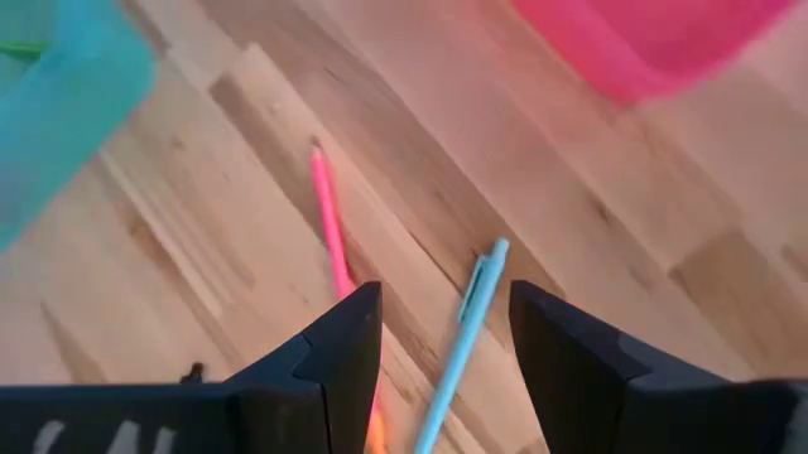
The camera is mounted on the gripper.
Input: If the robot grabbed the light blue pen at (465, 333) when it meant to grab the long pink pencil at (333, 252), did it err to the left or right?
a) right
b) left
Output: a) right
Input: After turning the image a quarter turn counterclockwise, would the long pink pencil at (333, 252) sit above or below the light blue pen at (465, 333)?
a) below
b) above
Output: a) below
